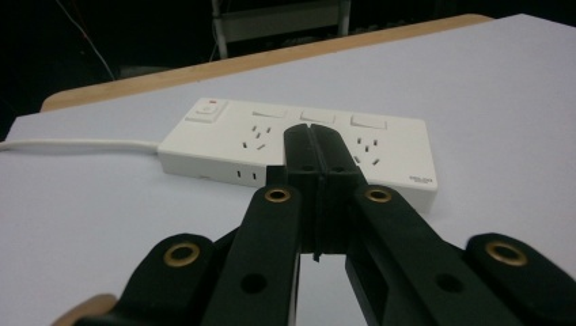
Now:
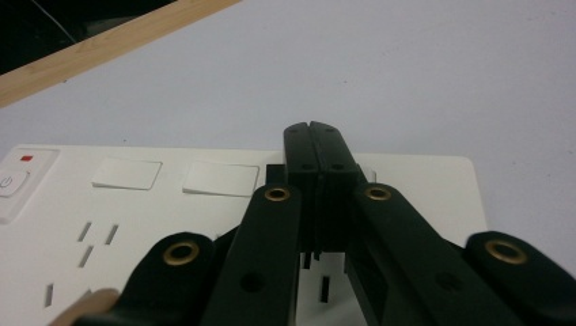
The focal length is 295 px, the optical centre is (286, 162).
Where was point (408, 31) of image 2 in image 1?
[399, 85]
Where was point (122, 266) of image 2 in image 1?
[276, 139]
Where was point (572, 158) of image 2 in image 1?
[469, 137]
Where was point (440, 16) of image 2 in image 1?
[417, 81]
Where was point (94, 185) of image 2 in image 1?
[253, 113]
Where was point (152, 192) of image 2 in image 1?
[284, 118]
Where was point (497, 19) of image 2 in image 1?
[445, 86]
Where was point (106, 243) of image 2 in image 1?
[266, 132]
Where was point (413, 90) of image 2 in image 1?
[401, 107]
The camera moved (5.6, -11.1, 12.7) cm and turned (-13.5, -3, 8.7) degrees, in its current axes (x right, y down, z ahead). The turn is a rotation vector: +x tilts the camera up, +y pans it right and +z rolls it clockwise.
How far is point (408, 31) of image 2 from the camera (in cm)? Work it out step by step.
Match in image 1: (399, 85)
Lens distortion: small
Without the rotation = (399, 85) rotated by (13.5, 3, -8.7) degrees = (410, -19)
Disparity in y = -19 − 31 = -50 px
Pixels from centre = -19 − 162 = -181 px
Depth = (focal length × move down − pixels from centre × move ahead) / disparity = (295 × (-11.1) − (-181) × 12.7) / (-50) = (-3274.5 − (-2298.7)) / (-50) = -975.8 / (-50) = 19.5 cm
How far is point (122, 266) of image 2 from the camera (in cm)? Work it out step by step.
Match in image 1: (276, 139)
Lens distortion: small
Without the rotation = (276, 139) rotated by (13.5, 3, -8.7) degrees = (282, 67)
Disparity in y = 67 − 266 = -199 px
Pixels from centre = 67 − 162 = -95 px
Depth = (focal length × move down − pixels from centre × move ahead) / disparity = (295 × (-11.1) − (-95) × 12.7) / (-199) = (-3274.5 − (-1206.5)) / (-199) = -2068 / (-199) = 10.4 cm
